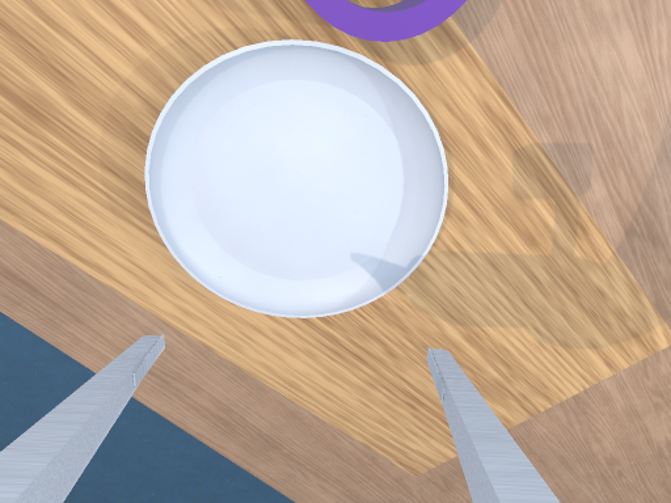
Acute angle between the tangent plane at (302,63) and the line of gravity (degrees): 61°
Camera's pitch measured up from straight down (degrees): 32°
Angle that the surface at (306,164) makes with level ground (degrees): 0°
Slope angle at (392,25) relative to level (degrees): 0°
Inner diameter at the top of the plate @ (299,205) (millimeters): 196 mm
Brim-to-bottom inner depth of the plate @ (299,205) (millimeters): 18 mm
